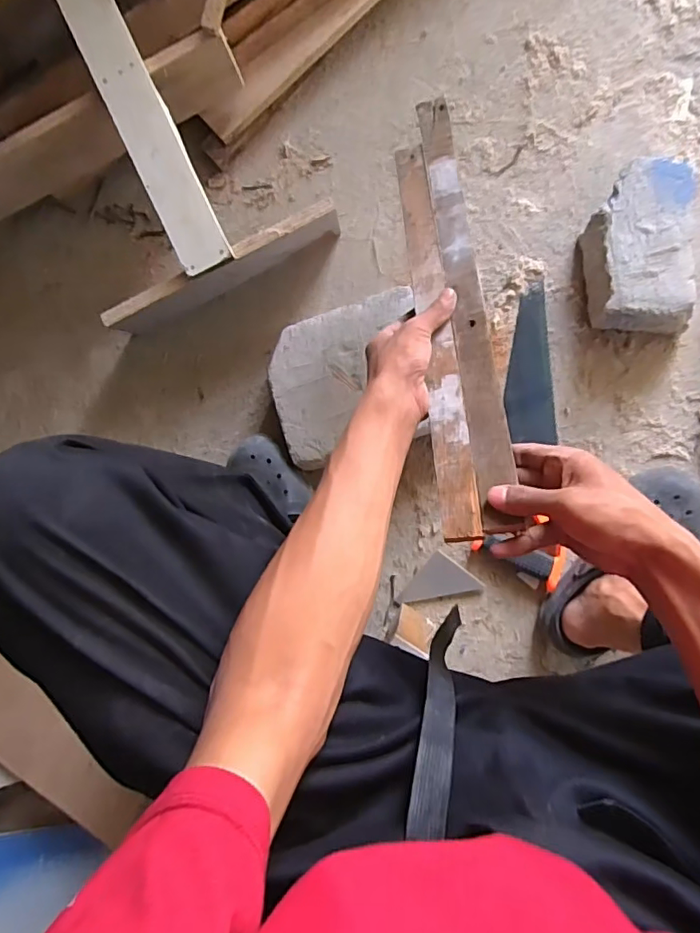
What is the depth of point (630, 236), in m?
0.665
